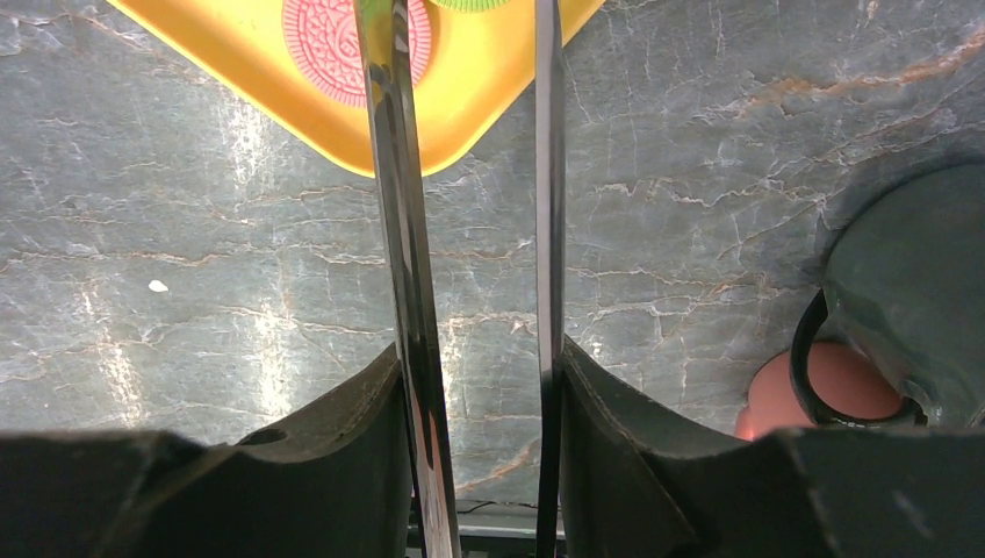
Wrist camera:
Given the pink mug at column 776, row 390, is the pink macaron at column 338, row 35 left or right of it in the image?
Answer: left
Would moving the gripper left take it away from the dark-green mug at column 918, row 279? (Y/N)
Answer: Y
From where the camera sits, is the pink macaron at column 338, row 35 farther or closer than the pink mug at column 776, row 390?
Answer: closer
